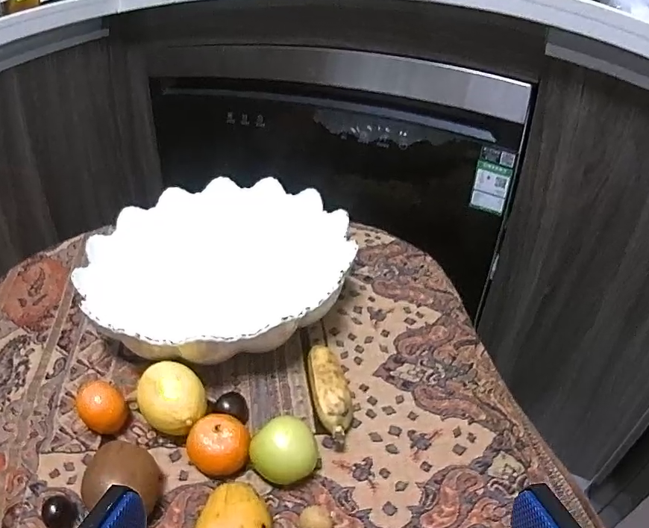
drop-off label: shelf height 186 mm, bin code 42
Quick one: depth of the patterned cloth near column 433, row 438 (cm)? Format: JSON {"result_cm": 33.8}
Depth reading at the brown kiwi near column 118, row 473 (cm)? Format: JSON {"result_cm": 26.2}
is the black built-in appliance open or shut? shut
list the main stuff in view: white bowl, assorted fruit, patterned cloth, black appliance, cabinets, blue gripper tips
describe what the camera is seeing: A scalloped white bowl and assorted fruit sit on a patterned cloth in front of a black built-in appliance and dark wood-grain cabinets.
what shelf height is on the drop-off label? 186 mm
What's the camera depth reading for the dishwasher near column 336, row 155 (cm)? Format: JSON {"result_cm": 63.9}
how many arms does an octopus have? eight
